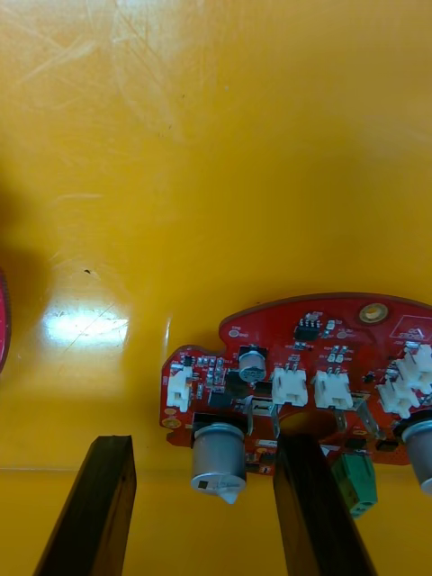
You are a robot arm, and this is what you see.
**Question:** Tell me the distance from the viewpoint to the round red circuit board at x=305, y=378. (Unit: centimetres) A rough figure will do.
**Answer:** Relative to the camera, the round red circuit board at x=305, y=378 sits at a depth of 9 centimetres.

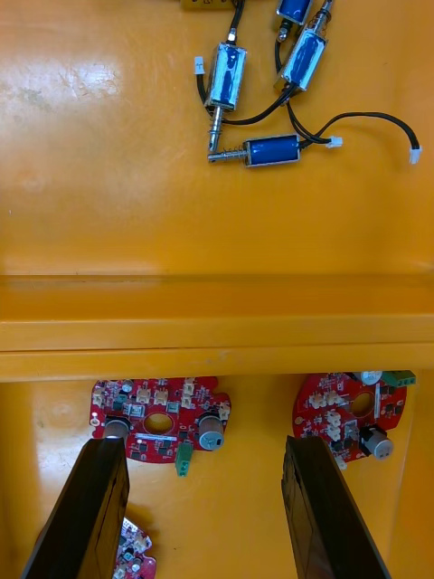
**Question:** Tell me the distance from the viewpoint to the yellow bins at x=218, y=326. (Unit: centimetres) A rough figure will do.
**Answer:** Relative to the camera, the yellow bins at x=218, y=326 sits at a depth of 16 centimetres.

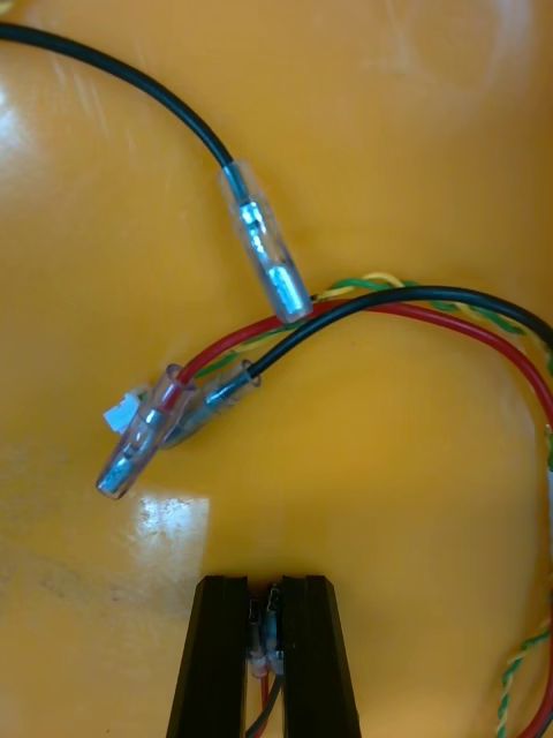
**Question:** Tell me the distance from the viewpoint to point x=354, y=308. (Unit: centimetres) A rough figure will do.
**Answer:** Relative to the camera, point x=354, y=308 sits at a depth of 6 centimetres.

